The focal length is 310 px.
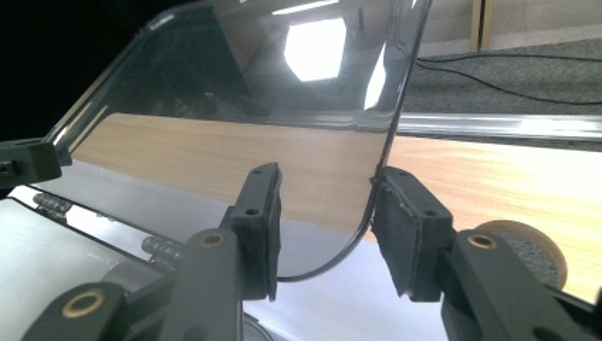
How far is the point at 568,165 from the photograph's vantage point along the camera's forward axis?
19.9 cm

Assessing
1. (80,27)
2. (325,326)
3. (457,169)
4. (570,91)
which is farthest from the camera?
(80,27)

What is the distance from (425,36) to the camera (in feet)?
4.457

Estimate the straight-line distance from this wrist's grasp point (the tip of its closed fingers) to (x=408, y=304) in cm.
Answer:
9.4

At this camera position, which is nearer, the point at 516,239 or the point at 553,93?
the point at 516,239

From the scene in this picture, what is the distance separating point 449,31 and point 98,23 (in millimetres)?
1385

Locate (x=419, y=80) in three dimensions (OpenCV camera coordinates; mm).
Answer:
(474, -357, 1225)

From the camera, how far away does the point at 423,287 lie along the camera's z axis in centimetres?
7.0

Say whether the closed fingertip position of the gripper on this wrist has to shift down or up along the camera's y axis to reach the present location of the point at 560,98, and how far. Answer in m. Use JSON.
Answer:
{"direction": "up", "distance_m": 0.229}

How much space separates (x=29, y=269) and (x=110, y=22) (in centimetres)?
115.4

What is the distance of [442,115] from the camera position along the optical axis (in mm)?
1081

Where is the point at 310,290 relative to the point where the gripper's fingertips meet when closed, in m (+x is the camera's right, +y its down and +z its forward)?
(-0.003, 0.066, 0.074)

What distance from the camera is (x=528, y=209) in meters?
0.191

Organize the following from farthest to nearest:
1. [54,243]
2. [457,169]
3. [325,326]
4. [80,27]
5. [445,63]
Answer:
[445,63] → [80,27] → [54,243] → [457,169] → [325,326]

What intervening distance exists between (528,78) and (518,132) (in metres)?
0.243

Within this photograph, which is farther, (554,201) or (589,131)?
(589,131)

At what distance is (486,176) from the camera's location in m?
0.213

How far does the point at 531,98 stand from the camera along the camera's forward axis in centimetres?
99.3

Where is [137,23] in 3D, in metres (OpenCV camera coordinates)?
(-0.630, -0.564, 1.180)

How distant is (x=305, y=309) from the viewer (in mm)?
180

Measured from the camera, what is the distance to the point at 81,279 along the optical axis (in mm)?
262

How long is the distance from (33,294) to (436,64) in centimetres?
135.3

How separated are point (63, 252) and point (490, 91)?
122.6 cm

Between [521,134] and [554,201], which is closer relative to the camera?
[554,201]

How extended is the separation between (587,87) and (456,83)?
0.368 meters

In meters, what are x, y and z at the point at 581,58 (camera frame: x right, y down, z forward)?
(0.929, -0.367, 1.015)

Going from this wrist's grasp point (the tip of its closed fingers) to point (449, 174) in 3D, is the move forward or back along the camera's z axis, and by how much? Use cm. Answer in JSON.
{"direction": "forward", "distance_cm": 11.1}
